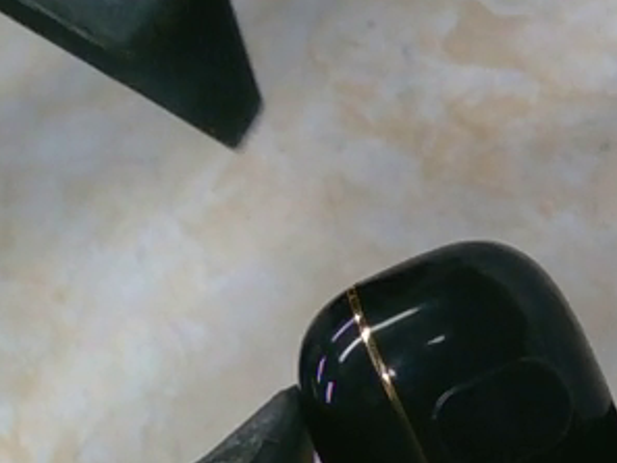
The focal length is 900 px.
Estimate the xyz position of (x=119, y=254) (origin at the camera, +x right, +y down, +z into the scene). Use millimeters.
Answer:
(-64, 9, 338)

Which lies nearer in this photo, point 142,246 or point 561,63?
point 561,63

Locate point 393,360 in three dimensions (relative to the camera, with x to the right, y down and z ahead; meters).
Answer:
(0.012, 0.018, 0.128)

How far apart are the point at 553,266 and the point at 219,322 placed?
11.1 centimetres

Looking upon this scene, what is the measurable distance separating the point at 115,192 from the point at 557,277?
0.17m

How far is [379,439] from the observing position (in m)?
0.13

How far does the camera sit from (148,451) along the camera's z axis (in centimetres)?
29.0

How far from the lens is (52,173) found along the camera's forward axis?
37.4 cm

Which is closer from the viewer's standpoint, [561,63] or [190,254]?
[561,63]

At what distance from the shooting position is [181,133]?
357mm

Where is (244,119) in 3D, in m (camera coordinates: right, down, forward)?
(-0.013, -0.024, 0.204)

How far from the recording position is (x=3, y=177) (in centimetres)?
38.3

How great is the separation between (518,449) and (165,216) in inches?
9.11

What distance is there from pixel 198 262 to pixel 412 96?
3.68 inches

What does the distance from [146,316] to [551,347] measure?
211mm

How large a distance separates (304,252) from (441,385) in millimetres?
181

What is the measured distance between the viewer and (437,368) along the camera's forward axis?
0.13m

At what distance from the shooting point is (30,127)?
0.39 m

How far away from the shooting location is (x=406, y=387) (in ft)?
0.42

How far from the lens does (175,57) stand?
20.3 centimetres
